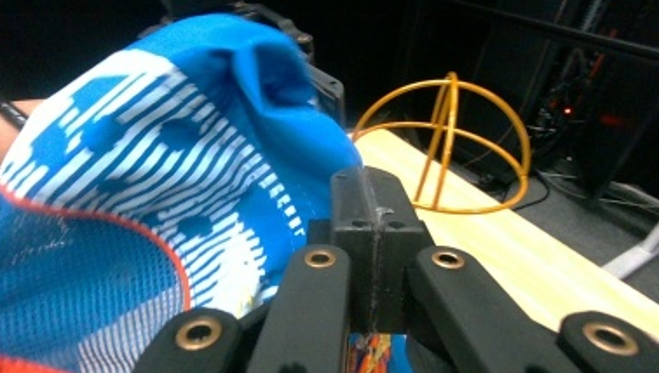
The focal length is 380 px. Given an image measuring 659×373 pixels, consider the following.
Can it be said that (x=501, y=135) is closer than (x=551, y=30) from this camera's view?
No

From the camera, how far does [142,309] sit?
12.5 centimetres

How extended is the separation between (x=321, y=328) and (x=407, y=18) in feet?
5.290

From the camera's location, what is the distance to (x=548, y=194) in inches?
73.23

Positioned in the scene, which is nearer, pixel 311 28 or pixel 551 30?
pixel 551 30

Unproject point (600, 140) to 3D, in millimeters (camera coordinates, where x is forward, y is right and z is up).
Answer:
(1679, 1198, 205)

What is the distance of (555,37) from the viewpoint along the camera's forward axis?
1086mm

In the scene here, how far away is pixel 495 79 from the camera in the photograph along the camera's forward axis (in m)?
1.528

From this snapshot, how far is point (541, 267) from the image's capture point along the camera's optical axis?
1.696ft

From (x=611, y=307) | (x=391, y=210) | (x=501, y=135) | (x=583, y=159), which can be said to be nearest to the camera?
(x=391, y=210)

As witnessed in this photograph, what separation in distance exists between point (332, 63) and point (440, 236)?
1.083m

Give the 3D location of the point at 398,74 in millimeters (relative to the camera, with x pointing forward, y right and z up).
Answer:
(1605, 291, 477)

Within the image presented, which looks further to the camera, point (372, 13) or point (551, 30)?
point (372, 13)

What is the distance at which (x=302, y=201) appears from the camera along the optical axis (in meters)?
0.139

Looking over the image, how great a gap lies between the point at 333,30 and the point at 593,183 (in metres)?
1.267

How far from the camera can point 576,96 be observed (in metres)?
1.858

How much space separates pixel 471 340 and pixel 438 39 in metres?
1.721

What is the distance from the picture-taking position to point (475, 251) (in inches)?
20.76

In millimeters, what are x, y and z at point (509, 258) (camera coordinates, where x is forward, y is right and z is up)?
(525, 248, -99)

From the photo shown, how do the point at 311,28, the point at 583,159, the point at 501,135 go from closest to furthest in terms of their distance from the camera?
the point at 311,28 < the point at 501,135 < the point at 583,159

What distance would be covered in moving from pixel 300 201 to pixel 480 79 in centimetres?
163.6

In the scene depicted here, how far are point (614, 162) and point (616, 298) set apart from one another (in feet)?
4.220

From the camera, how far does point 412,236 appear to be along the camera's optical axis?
0.080 meters
